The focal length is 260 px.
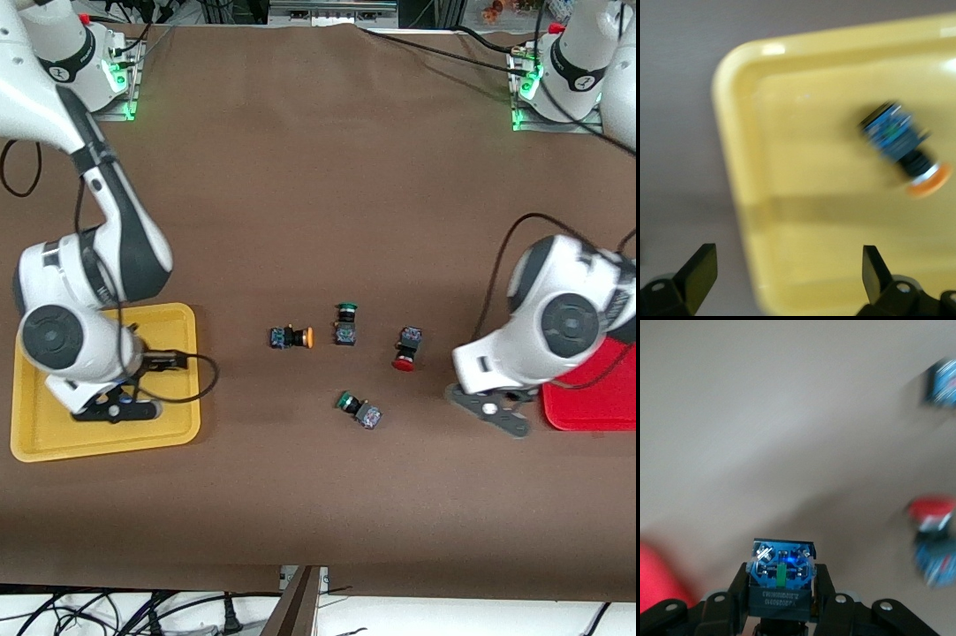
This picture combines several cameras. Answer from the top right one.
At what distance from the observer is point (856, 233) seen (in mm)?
257

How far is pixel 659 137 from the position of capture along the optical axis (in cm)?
24.3

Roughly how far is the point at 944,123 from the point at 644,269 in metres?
0.342

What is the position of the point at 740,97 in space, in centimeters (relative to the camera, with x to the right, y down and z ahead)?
(-4.5, -4.8, 20.5)

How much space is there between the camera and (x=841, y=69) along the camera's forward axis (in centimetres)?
21.7

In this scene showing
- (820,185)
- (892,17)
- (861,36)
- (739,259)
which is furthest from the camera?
(739,259)

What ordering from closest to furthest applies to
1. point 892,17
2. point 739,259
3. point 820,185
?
point 892,17 < point 820,185 < point 739,259

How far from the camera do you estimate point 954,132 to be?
225 mm

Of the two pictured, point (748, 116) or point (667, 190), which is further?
point (667, 190)

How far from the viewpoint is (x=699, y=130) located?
239 mm

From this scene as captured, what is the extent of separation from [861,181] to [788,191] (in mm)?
71

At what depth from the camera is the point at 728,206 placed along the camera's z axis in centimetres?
25.8

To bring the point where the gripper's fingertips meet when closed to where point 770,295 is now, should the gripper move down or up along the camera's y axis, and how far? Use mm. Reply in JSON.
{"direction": "down", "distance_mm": 74}

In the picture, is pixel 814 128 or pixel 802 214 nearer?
pixel 814 128

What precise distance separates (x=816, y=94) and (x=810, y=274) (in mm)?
188

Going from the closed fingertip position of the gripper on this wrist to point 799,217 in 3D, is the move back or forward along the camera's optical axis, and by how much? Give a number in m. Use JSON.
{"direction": "forward", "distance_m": 0.092}

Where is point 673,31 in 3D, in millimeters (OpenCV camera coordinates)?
(-104, -107, 218)

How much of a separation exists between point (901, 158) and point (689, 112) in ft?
0.626

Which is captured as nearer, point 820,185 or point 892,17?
point 892,17

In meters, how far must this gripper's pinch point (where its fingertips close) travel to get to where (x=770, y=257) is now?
0.085

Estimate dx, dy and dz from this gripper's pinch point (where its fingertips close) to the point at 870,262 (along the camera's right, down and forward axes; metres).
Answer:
(0.040, -0.007, -0.037)

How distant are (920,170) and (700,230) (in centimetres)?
22.0

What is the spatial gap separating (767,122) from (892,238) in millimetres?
171

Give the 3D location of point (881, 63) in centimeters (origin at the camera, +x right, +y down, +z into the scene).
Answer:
(7.1, -8.1, 21.3)

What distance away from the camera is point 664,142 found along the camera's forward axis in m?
0.244

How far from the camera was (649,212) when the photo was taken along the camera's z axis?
0.264 meters

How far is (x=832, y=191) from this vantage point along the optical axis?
24.6cm
